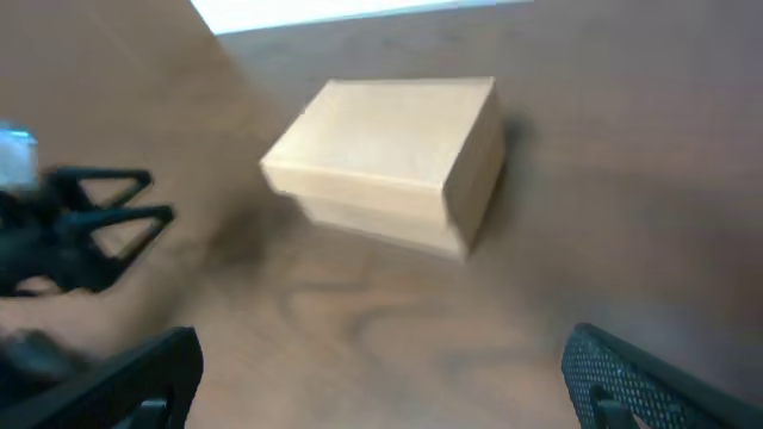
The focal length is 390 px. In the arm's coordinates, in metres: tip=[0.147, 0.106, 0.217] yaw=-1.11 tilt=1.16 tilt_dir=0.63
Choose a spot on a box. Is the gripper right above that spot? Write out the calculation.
Box: at (376, 137)
Spot straight below the gripper: below the image
Offset right in the image ≈ -0.048 m
Offset up in the image ≈ 0.240 m
Image right, in the arm's axes = (cos(yaw), sin(yaw)) = (cos(-1.11), sin(-1.11)) = (0.445, -0.896)
Image up, in the arm's axes = (-sin(yaw), cos(yaw)) = (0.896, 0.445)
Move = offset right × image right + offset up × image up = -0.048 × (0.445, -0.896) + 0.240 × (0.896, 0.445) = (0.194, 0.150) m
Target = tip + move = (0.147, 0.106) + (0.194, 0.150) = (0.341, 0.256) m
Length of the move = √(0.194² + 0.150²) = 0.245 m
Lined up (within 0.02 m)? 0.245 ≥ 0.02, so no
